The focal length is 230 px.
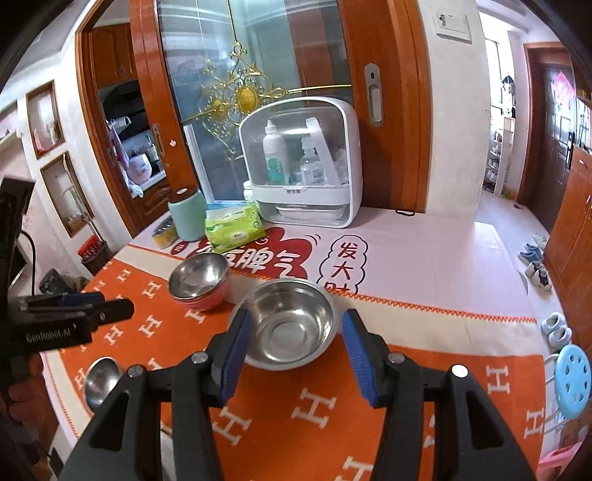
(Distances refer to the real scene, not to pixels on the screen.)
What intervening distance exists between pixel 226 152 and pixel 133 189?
0.985 metres

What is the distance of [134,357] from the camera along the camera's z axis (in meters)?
0.311

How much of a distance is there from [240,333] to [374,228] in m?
0.471

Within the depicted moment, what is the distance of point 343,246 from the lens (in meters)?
0.474

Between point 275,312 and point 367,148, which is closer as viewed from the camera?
point 275,312

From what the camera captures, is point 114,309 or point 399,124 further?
point 399,124

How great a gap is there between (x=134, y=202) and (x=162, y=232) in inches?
38.33

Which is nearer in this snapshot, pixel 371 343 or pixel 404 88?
pixel 371 343

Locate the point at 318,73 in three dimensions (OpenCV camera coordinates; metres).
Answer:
(0.055, -0.461, 0.438)

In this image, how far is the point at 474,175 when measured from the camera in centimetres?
41.3

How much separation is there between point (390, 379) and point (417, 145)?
0.538 m

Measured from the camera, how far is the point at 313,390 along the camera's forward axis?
0.255 meters

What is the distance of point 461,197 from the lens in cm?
46.3

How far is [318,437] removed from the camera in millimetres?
204

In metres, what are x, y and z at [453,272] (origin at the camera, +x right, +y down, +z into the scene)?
(0.303, 0.033, 0.361)

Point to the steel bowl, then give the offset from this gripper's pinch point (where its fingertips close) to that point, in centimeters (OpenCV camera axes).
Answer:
(292,326), offset (-0.7, 7.3, 20.8)

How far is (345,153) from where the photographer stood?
1.320ft

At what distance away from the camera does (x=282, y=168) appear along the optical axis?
504 mm

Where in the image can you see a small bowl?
[102, 381]
